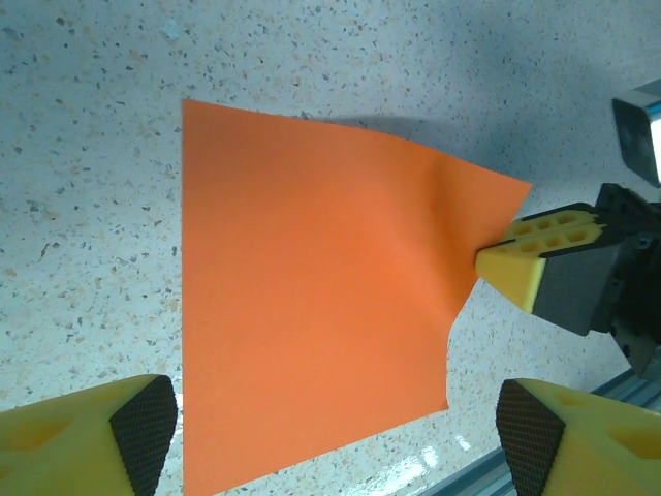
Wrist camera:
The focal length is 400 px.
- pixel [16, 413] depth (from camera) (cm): 7.0
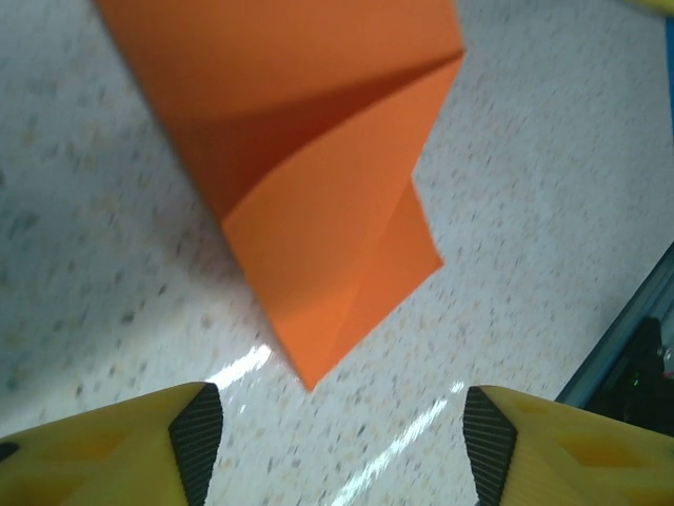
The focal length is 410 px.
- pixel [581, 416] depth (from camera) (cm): 7.2
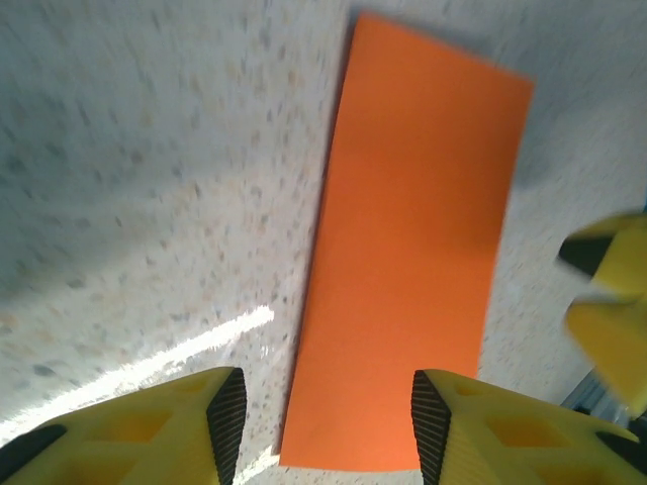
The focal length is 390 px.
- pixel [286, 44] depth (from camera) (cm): 13.9
